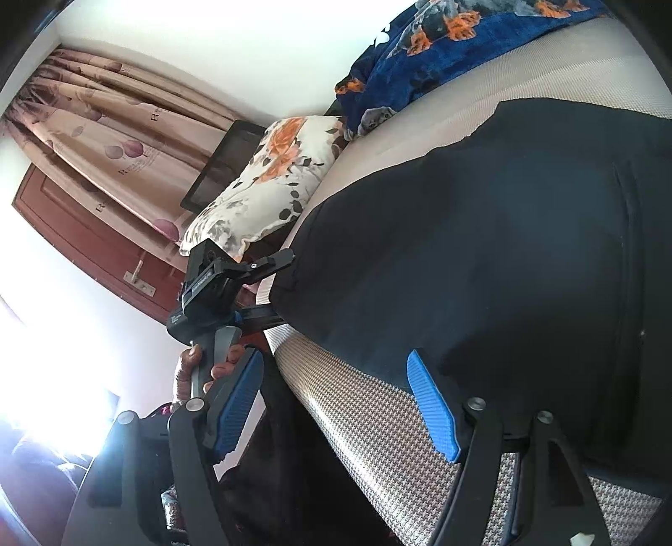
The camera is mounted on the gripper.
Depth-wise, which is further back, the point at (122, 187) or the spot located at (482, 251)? The point at (122, 187) is further.
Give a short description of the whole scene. A tilted wide-angle view shows an indoor room with a large piece of black fabric spread over a pale textured surface. Cushioned items with flower patterns lie farther back, near a hanging curtain and a brown door. On the left, a hand holds a black gripper device, and bright light comes in from the side.
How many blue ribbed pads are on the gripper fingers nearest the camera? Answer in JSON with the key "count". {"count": 2}
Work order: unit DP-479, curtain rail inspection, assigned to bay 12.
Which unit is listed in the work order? The work order lists unit DP-479.
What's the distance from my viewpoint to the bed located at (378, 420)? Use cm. Somewhere near 14.1 cm.
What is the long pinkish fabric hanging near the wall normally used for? It is a curtain, used to cover a doorway or window for privacy or to block light.
